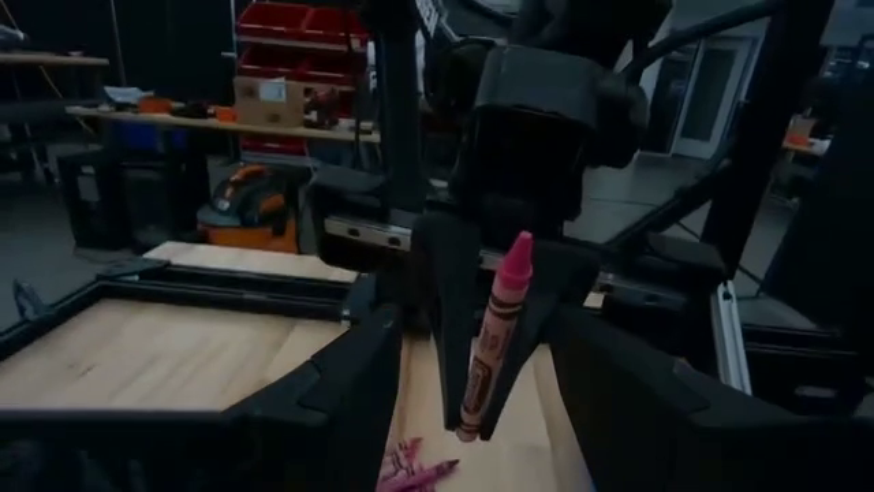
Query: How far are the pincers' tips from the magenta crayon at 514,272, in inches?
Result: 0.6 in
